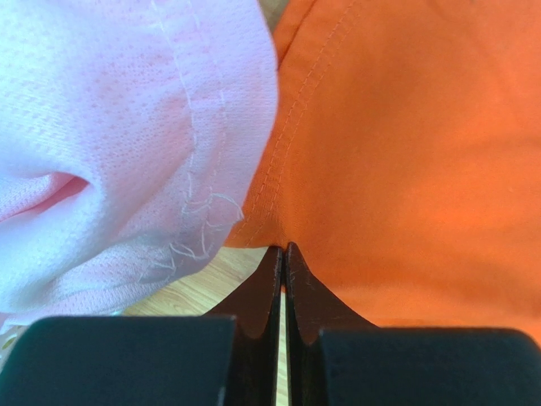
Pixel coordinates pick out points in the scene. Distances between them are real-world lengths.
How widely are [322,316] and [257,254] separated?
0.109 metres

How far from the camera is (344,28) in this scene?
155 mm

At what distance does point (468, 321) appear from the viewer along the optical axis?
0.176 m

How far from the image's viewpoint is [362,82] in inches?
6.30

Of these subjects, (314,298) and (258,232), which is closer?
(314,298)

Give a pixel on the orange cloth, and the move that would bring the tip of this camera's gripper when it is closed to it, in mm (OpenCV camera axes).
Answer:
(444,152), offset (75, -44, 15)

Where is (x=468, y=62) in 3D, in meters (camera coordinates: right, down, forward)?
(0.087, -0.062, 0.156)

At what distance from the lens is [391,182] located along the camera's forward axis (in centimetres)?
16.8

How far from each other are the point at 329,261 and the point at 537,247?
10.2cm

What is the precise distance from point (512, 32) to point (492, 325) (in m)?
0.137

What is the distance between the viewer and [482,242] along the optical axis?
0.171m

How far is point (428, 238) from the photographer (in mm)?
171

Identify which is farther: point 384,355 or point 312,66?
point 312,66

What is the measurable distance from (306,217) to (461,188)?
7.4 centimetres

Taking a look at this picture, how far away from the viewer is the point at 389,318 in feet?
0.579

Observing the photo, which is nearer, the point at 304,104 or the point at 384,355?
the point at 384,355

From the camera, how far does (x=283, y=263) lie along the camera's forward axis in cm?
12.4

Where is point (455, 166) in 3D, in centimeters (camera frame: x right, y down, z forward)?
(8.6, -1.7, 16.5)
